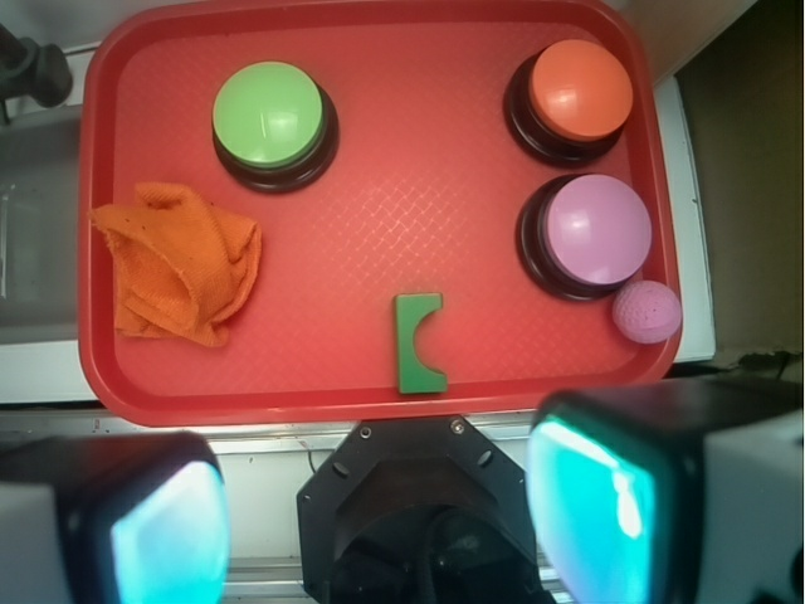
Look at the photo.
### If I pad the canvas so the orange cloth near (177, 264) ends up centred, which side needs no padding, left or right?
Right.

### Where, left or right, would the green button near (271, 116) be in a top-bottom flipped copy of the picture?
Left.

